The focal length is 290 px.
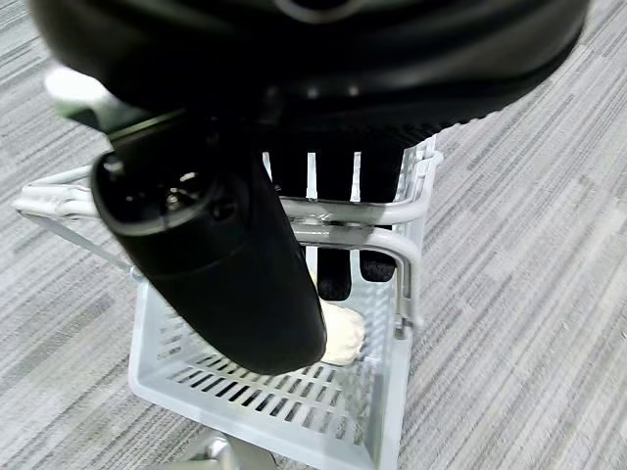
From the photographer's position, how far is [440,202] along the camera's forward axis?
71.5cm

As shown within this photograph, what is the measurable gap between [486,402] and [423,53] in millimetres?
669

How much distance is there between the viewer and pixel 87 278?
2.097 feet

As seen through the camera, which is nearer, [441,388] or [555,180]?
[441,388]

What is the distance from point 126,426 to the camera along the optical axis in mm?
536

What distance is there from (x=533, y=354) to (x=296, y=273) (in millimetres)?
701

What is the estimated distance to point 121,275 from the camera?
64.3 centimetres

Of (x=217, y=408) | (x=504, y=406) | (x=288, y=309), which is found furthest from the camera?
(x=504, y=406)

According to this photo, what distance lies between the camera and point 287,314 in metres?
0.083

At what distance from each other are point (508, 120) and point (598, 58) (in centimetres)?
47.6

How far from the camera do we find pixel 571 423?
0.539 meters

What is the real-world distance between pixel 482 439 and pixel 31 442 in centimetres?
81.1

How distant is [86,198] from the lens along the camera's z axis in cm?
16.8

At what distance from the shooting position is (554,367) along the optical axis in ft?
1.890

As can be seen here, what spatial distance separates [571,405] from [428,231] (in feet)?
1.381

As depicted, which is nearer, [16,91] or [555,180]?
[555,180]

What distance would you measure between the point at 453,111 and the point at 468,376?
636mm

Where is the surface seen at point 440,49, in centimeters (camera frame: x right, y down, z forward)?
(2.3, -3.5, 5.4)

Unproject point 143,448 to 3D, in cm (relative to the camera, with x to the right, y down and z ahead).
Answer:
(-30.0, 36.2, 52.3)

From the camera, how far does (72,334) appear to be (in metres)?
0.595

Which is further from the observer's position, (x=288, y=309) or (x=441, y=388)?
(x=441, y=388)

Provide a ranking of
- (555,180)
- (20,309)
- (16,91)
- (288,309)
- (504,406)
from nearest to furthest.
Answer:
(288,309)
(504,406)
(20,309)
(555,180)
(16,91)

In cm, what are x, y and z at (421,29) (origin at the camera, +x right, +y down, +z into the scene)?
(1.9, -3.7, 5.1)
